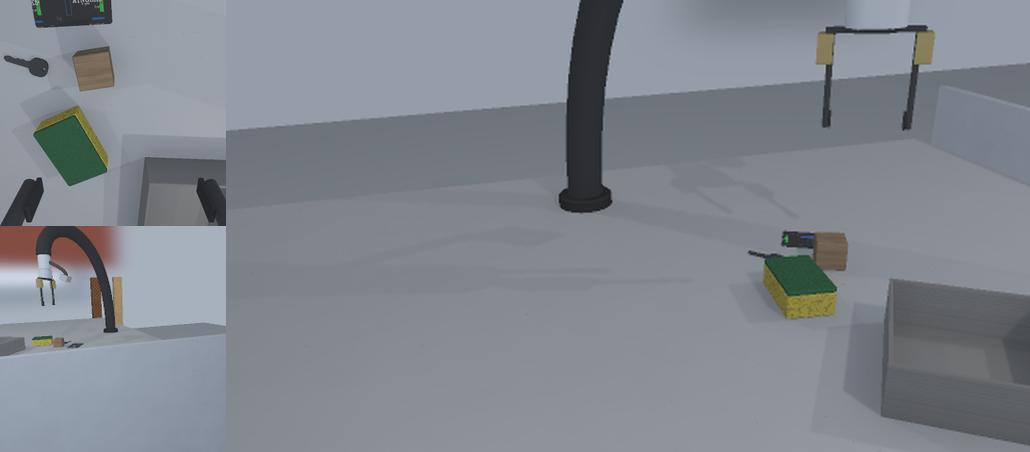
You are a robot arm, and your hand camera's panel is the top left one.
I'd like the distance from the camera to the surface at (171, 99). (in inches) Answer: 12.0 in
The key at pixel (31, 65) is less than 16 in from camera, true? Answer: yes
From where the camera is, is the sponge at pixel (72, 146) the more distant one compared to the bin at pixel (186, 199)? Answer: no
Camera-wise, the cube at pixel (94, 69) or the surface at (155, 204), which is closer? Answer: the cube at pixel (94, 69)
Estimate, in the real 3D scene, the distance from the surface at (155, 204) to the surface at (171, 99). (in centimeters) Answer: 17.5 cm
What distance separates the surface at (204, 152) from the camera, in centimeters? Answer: 33.7 cm
